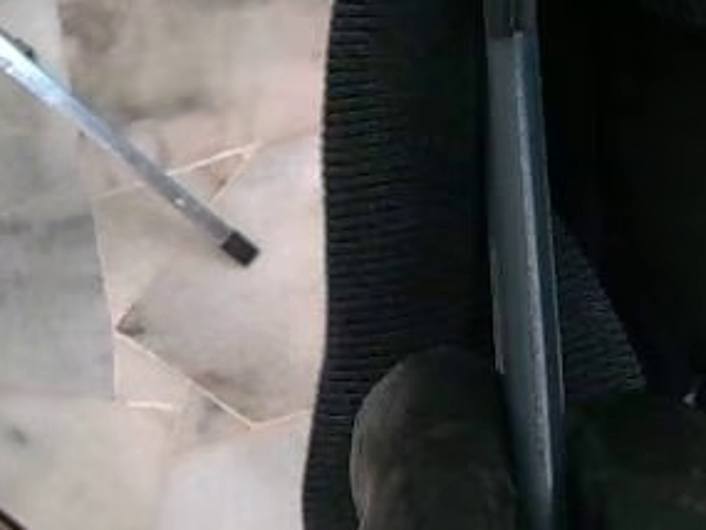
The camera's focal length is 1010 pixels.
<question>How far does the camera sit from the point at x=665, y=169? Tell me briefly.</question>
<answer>It's roughly 13.5 cm from the lens.</answer>
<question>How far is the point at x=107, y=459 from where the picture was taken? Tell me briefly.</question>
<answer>I'd estimate 98.4 cm.</answer>
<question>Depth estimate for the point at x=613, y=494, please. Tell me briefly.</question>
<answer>I'd say 7.1 cm.</answer>
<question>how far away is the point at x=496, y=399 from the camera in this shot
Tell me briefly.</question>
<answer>About 8.7 cm from the camera.</answer>
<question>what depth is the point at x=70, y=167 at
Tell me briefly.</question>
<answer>I'd say 117.8 cm.</answer>
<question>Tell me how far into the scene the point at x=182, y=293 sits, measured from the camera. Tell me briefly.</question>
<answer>Around 103.6 cm.</answer>
